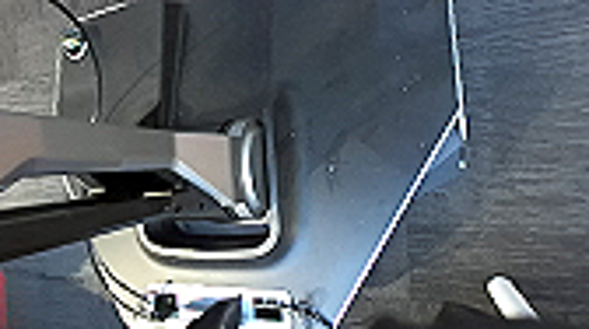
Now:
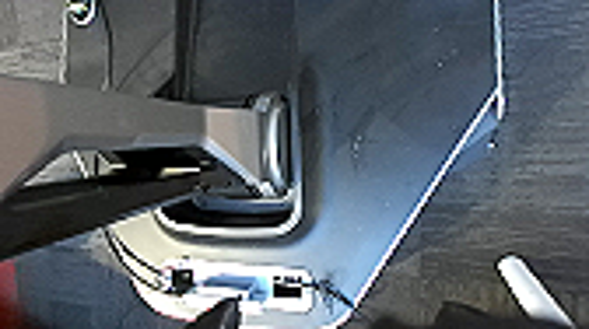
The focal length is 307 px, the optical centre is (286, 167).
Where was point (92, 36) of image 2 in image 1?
[85, 70]
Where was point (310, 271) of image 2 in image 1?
[289, 292]
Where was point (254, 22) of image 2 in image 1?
[235, 54]
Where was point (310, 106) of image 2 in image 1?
[285, 131]
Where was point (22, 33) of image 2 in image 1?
[23, 67]
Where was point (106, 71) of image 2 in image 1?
[96, 101]
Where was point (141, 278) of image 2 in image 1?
[124, 302]
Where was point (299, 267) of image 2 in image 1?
[279, 288]
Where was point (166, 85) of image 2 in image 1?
[152, 113]
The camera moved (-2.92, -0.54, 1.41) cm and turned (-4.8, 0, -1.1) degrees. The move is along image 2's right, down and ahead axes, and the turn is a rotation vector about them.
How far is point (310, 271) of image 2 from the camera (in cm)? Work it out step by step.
Same point in image 1: (289, 292)
Lens distortion: small
Corrected for the turn = (289, 292) rotated by (4.8, 0, 1.1) degrees = (287, 263)
Disparity in x = 287 - 310 = -23 px
Pixels from centre = 287 - 286 = 1 px
Depth = (focal length * move right - pixels from centre * move ahead) / disparity = (307 * (-2.92) - 1 * 1.41) / (-23) = (-896.44 - 1.41) / (-23) = -897.85 / (-23) = 39.0 cm
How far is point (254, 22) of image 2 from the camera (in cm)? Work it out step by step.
Same point in image 1: (235, 54)
Lens distortion: small
Corrected for the turn = (235, 54) rotated by (4.8, 0, 1.1) degrees = (236, 23)
Disparity in x = 236 - 254 = -18 px
Pixels from centre = 236 - 286 = -50 px
Depth = (focal length * move right - pixels from centre * move ahead) / disparity = (307 * (-2.92) - (-50) * 1.41) / (-18) = (-896.44 - (-70.5)) / (-18) = -825.94 / (-18) = 45.9 cm
